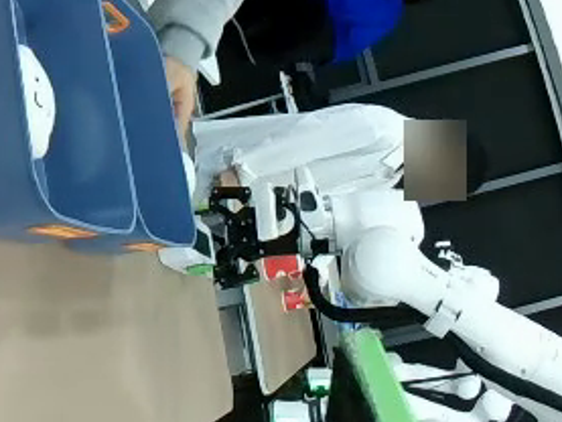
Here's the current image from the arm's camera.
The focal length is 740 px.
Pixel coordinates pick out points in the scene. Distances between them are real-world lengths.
- Distance of the spot at pixel [27, 262] relative to the spot at pixel [443, 102]?
- about 4.64 metres
- Tell me by how much the spot at pixel [272, 370] is farther from the camera than the spot at pixel [90, 272].
- about 1.51 metres
- Is the spot at pixel [471, 19] out past 3 metres from the camera? Return a boolean.
- true
- please estimate depth for the spot at pixel [443, 102]
- about 4.99 metres
